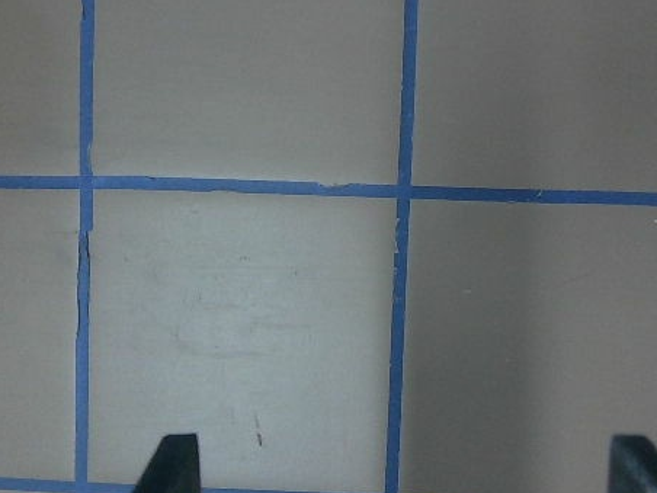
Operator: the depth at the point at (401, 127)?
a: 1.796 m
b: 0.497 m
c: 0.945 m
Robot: b
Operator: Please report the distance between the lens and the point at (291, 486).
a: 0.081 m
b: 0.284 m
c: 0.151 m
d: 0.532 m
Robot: d
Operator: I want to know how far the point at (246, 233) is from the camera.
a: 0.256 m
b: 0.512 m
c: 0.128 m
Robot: b
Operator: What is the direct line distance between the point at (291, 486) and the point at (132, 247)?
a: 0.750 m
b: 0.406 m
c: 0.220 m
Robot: c
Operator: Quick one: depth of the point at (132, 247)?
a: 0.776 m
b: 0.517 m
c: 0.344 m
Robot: b
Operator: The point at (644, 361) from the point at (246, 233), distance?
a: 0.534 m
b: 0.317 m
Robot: b
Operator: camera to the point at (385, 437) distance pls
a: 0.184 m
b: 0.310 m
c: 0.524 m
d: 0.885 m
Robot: c
